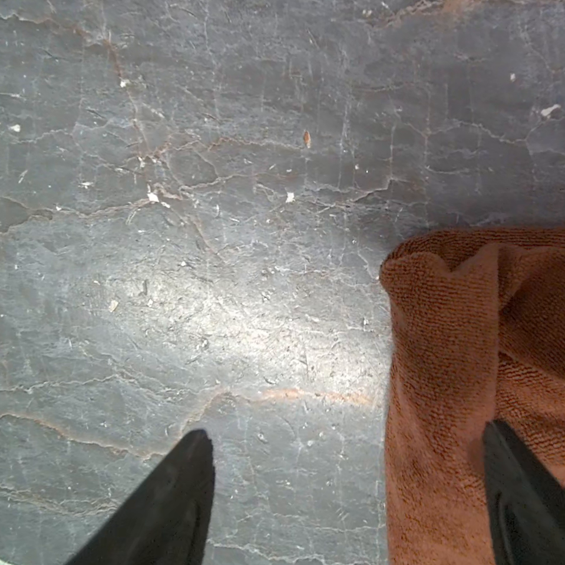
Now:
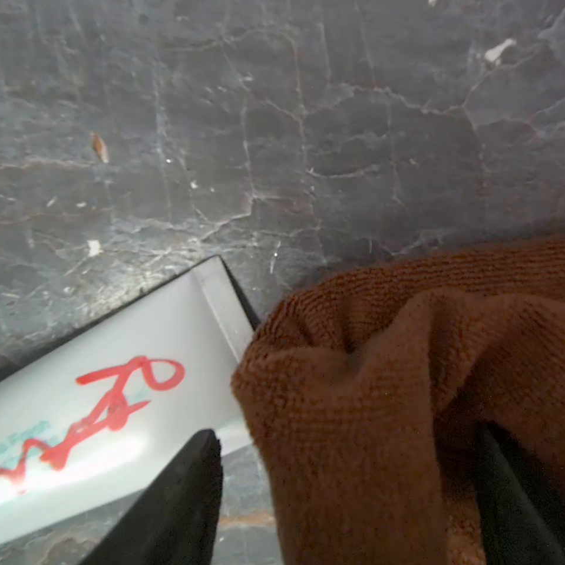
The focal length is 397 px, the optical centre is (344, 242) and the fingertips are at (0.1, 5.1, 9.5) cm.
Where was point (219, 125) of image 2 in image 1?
[378, 134]
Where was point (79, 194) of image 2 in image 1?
[289, 164]
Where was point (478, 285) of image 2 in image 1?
[526, 244]
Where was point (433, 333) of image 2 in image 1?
[499, 260]
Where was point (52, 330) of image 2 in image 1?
[253, 245]
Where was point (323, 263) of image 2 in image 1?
[426, 225]
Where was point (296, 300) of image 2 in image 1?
[411, 241]
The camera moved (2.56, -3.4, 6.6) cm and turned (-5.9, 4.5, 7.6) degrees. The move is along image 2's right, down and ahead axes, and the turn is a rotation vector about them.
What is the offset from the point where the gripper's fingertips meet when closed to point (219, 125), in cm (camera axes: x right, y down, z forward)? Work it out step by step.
Same point in image 1: (378, 134)
Lens distortion: small
Without the rotation = (378, 134) rotated by (5.9, -4.5, -7.6) degrees = (330, 87)
Shift in x = 330 - 219 = 111 px
Pixels from centre = 330 - 344 = -14 px
Depth = (focal length * move right - pixels from centre * move ahead) / shift = (397 * 2.56 - (-14) * 6.6) / 111 = (1016.32 - (-92.4)) / 111 = 1108.72 / 111 = 10.0 cm
Right of the camera: about -3.1 cm
Down from the camera: about -2.7 cm
Offset = (right, down, depth) - fingertips = (-3.1, -2.7, 10.0) - (0.1, 5.1, 9.5) = (-3.2, -7.8, 0.5) cm
Between the fingers? no
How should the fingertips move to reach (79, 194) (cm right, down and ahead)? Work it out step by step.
Same point in image 1: (289, 164)
Lens distortion: small
Without the rotation = (289, 164) rotated by (5.9, -4.5, -7.6) degrees = (242, 130)
Shift in x = 242 - 79 = 163 px
Pixels from centre = 242 - 344 = -102 px
Depth = (focal length * move right - pixels from centre * move ahead) / shift = (397 * 2.56 - (-102) * 6.6) / 163 = (1016.32 - (-673.2)) / 163 = 1689.52 / 163 = 10.4 cm
Right of the camera = (x - centre x) * depth / focal length = (79 - 344) * 10.4 / 397 = -6.9 cm
Down from the camera = (y - centre y) * depth / focal length = (194 - 242) * 10.4 / 397 = -1.3 cm
Offset = (right, down, depth) - fingertips = (-6.9, -1.3, 10.4) - (0.1, 5.1, 9.5) = (-7.0, -6.4, 0.9) cm
Between the fingers? no
